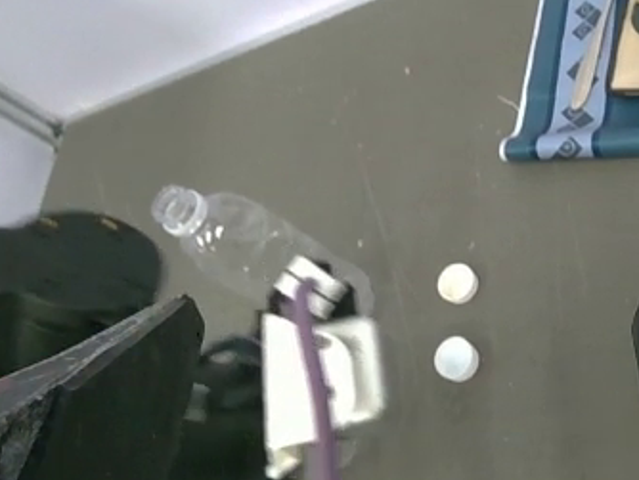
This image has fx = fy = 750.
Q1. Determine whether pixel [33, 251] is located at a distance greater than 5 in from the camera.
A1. Yes.

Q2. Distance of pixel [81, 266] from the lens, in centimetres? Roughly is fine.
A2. 28

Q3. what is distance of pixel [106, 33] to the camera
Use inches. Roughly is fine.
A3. 38

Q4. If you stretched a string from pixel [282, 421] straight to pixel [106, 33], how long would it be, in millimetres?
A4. 793

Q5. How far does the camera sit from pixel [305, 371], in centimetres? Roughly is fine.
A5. 29

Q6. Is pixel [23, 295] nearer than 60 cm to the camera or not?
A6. Yes.

